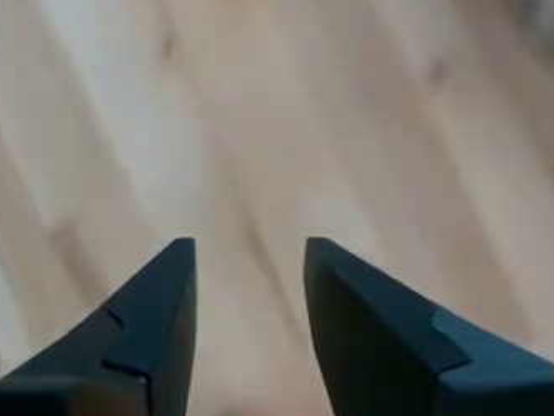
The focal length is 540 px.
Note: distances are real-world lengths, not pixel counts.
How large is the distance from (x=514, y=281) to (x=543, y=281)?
0.01 meters

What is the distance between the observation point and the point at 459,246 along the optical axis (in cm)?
24.7

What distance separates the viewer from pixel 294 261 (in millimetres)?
242

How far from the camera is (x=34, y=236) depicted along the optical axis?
0.760 feet

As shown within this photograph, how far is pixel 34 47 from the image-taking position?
227 mm

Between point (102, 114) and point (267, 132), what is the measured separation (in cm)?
7.3

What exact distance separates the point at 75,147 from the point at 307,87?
10.5 cm

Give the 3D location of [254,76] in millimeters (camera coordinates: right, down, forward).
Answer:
(-10, -58, 236)

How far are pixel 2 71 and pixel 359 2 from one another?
0.528ft

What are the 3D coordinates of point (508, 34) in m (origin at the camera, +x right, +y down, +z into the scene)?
(0.099, -0.075, 0.243)

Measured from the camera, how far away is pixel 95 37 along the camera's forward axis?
0.23m

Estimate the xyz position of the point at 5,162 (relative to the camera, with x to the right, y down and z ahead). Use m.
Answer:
(-0.121, -0.020, 0.229)

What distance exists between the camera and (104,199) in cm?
23.3

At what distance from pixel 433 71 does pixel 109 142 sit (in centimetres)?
14.5

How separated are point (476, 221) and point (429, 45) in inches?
3.10

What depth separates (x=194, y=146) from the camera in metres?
0.23

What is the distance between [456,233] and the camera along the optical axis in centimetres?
24.7

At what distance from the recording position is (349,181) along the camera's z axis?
24.2 cm

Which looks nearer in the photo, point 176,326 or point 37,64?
point 176,326

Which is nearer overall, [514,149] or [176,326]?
[176,326]

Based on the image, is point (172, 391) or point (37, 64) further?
point (37, 64)
